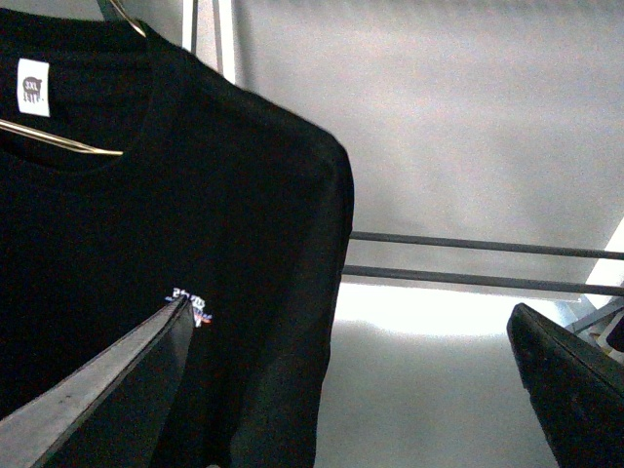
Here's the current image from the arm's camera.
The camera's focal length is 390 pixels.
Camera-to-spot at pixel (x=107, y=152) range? About 24.6 centimeters
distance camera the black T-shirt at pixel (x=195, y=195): About 25.4 centimeters
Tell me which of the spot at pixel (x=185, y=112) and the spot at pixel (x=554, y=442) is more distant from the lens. The spot at pixel (x=185, y=112)
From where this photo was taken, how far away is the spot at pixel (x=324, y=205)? About 25.6 centimeters
